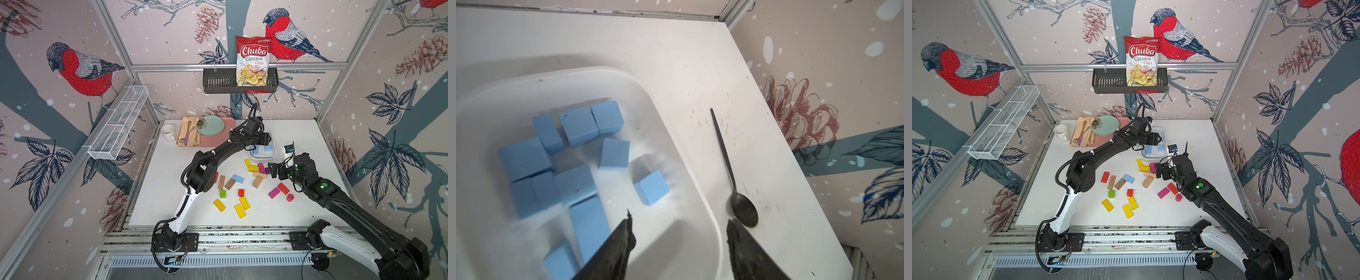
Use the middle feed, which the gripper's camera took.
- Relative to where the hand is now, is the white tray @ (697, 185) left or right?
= right
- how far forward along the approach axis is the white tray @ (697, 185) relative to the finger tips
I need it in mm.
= 75
